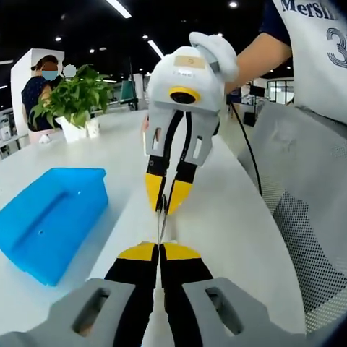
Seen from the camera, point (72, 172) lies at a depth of 20.1 centimetres.
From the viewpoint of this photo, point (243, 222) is 17.5 centimetres away.
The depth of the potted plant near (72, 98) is 44.6 centimetres.
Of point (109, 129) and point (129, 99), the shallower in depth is point (109, 129).
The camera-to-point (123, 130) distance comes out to 66.9 centimetres.
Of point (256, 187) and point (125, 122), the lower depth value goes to point (256, 187).
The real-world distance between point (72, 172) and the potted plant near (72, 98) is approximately 45.3 centimetres.
